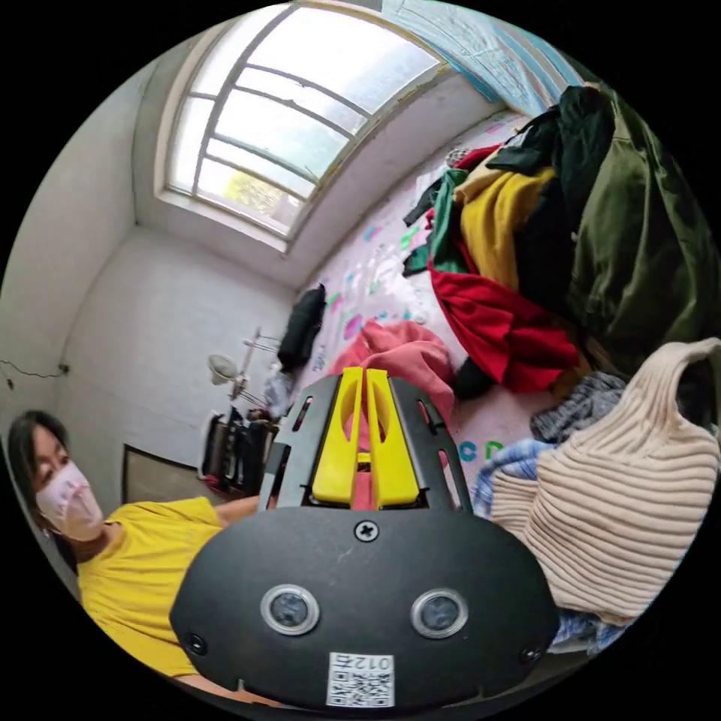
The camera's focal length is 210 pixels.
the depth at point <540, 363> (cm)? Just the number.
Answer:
29.4
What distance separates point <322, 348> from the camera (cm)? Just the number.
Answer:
130.4
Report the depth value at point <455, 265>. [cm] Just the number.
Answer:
43.7
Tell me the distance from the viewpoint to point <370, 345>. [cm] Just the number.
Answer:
79.8
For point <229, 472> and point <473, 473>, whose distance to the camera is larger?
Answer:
point <229, 472>
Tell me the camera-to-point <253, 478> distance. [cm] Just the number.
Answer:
93.1
